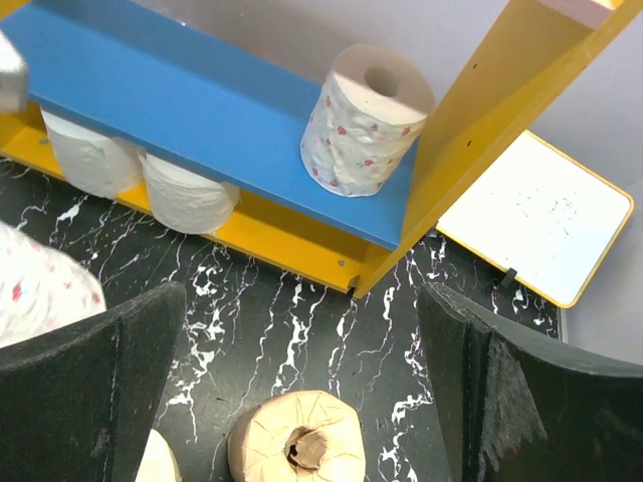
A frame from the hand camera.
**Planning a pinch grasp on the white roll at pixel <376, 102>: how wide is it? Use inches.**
3.8 inches

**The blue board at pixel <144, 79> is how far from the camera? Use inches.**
17.2 inches

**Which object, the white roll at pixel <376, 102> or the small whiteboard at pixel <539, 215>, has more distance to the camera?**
The small whiteboard

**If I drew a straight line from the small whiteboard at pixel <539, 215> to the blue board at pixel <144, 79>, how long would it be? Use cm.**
58.8 centimeters

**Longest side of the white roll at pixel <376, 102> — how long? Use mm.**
152 millimeters

